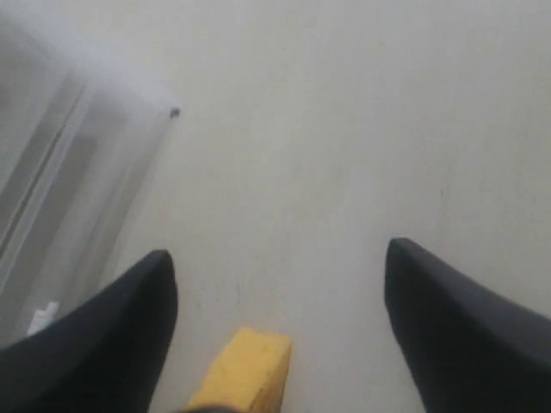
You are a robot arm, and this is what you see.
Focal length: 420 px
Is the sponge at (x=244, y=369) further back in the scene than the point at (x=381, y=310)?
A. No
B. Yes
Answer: B
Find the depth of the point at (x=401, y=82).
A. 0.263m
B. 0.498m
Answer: A
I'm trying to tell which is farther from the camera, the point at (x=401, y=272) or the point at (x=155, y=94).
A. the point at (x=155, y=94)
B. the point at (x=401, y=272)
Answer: A
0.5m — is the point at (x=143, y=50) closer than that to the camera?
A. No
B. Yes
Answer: B
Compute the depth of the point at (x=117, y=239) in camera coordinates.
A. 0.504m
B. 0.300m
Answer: B
